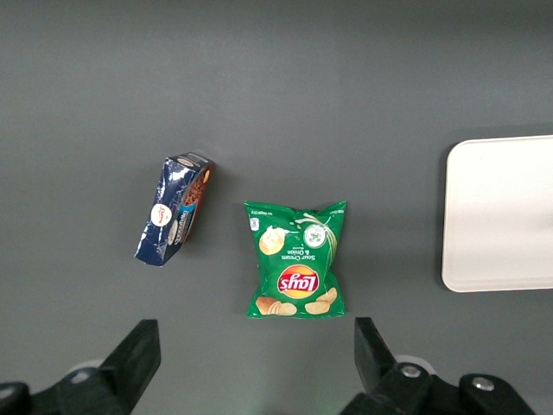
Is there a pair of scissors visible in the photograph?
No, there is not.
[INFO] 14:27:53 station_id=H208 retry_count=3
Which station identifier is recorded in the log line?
H208
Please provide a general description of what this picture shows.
The picture shows a grey surface holding a small dark blue carton, a green snack packet and a pale flat tray, with black gripper parts visible along the lower edge.
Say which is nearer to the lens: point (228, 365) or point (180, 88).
point (180, 88)
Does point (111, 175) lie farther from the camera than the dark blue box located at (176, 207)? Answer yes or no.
yes
